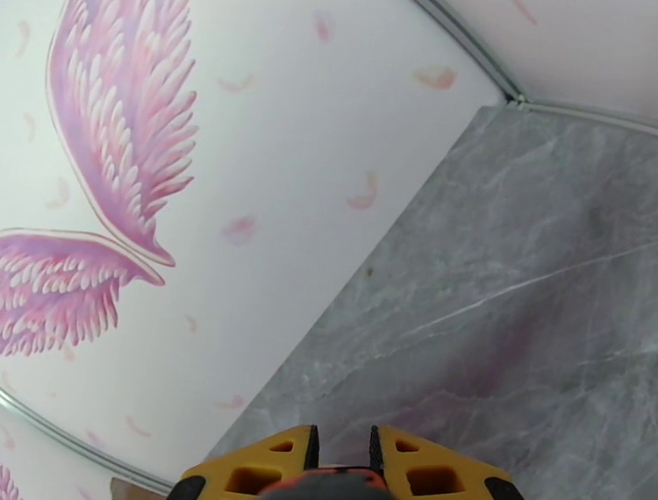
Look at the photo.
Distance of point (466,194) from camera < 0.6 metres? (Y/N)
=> Y
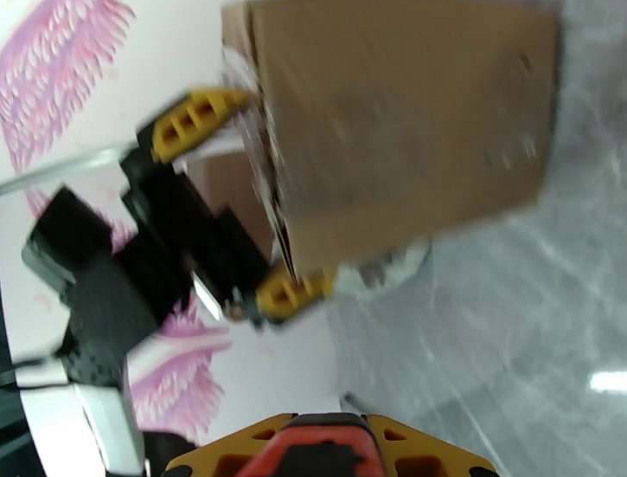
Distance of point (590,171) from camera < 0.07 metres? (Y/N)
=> N
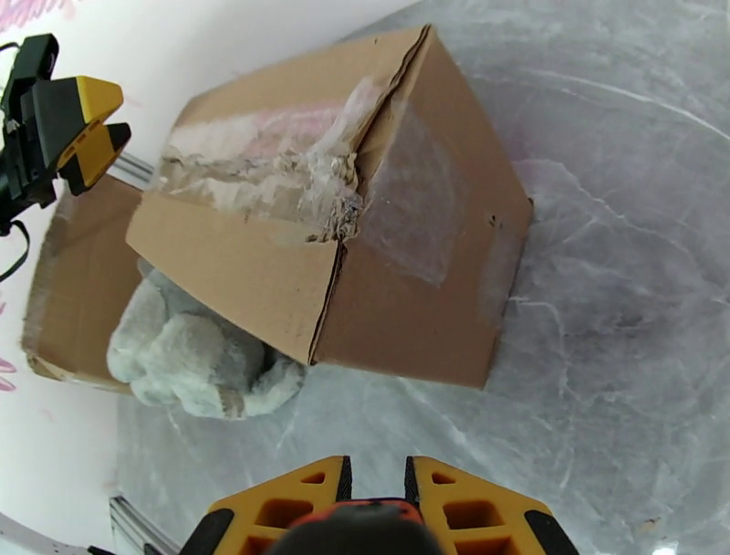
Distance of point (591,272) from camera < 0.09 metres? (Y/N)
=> N
